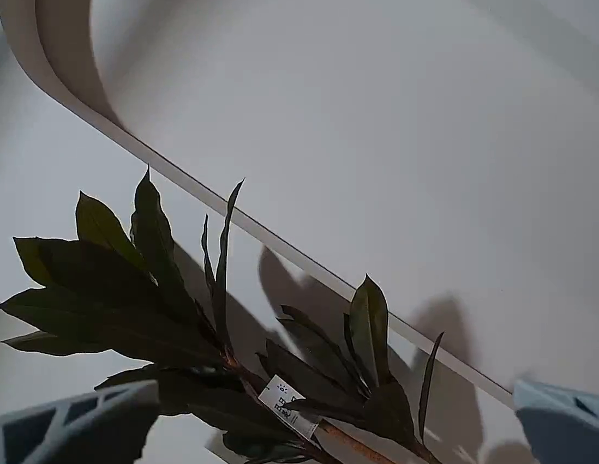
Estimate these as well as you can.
### What's the camera's distance to the point at (557, 351) in m?
1.34

### Is the point at (468, 219) nearer the camera than the point at (363, 343) is?
No

### What distance separates the point at (569, 283) from the point at (468, 219) in m?
0.32

### the depth at the point at (235, 315) in m?
1.22

